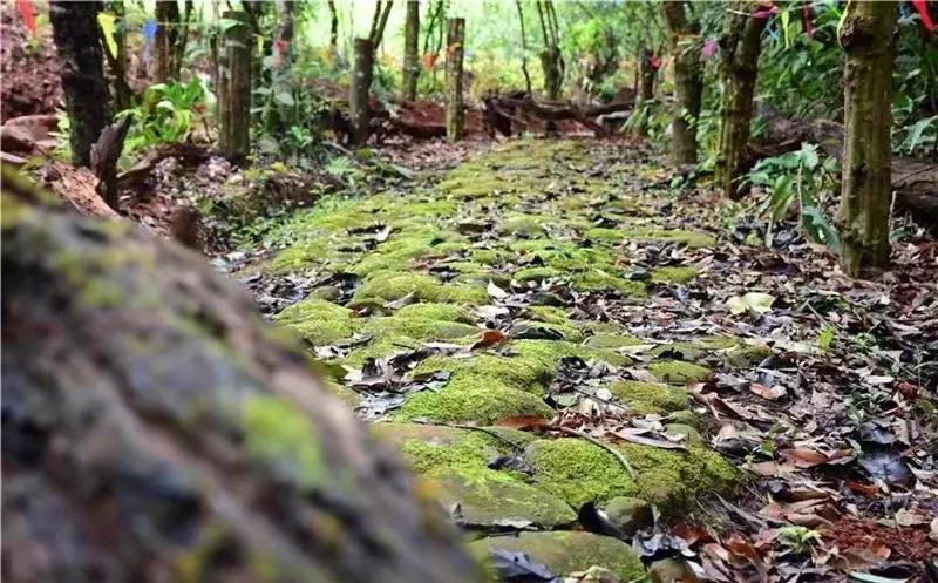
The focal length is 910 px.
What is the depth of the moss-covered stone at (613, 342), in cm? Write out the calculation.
Endpoints: (587, 340), (642, 342)
True span ≈ 17.8 cm
Apparent span = √((642 − 587)² + (342 − 340)²) = 55 px
Distance = focal length × true span ÷ apparent span = 910 × 17.8 ÷ 55 = 294.5 cm
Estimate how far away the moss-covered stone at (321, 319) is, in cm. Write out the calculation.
Endpoints: (283, 310), (352, 335)
True span ≈ 24.2 cm
Apparent span = √((352 − 283)² + (335 − 310)²) = 73 px
Distance = focal length × true span ÷ apparent span = 910 × 24.2 ÷ 73 = 301.7 cm
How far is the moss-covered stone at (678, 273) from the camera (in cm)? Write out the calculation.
Endpoints: (650, 274), (698, 275)
True span ≈ 21.0 cm
Apparent span = √((698 − 650)² + (275 − 274)²) = 48 px
Distance = focal length × true span ÷ apparent span = 910 × 21.0 ÷ 48 = 398.1 cm
